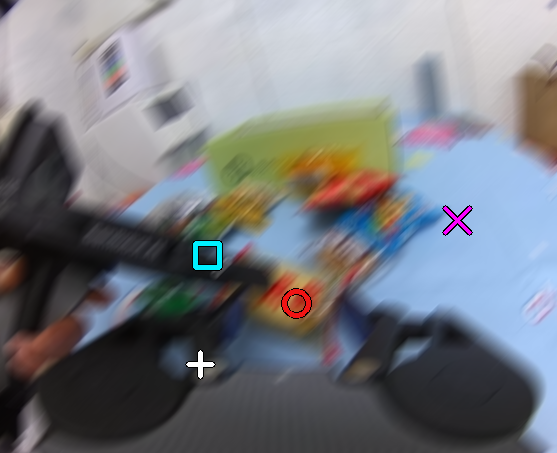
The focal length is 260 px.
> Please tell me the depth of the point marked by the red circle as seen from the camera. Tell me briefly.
It's about 0.130 metres away.
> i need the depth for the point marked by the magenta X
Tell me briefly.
The depth is 0.224 metres.
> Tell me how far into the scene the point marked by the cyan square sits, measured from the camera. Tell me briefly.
The camera is 0.125 metres from the point marked by the cyan square.
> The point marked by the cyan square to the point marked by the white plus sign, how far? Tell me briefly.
0.073 metres or so.
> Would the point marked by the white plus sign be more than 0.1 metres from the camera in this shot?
no
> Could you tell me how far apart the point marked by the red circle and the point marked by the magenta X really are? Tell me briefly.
About 0.198 metres apart.
